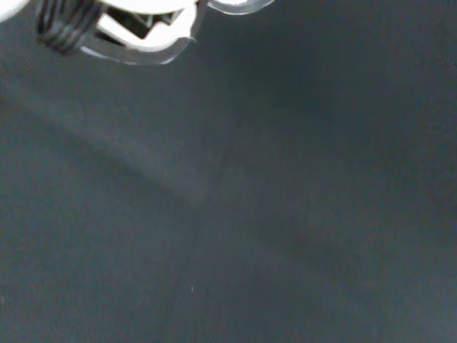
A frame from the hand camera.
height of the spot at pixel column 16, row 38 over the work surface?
Its height is 0.0 in.

